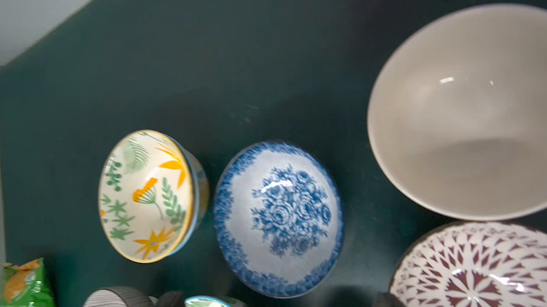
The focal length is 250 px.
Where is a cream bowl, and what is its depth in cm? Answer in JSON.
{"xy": [493, 109], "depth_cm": 18.2}
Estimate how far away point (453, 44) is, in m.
0.159
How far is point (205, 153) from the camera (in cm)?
30.1
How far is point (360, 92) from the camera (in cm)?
22.9
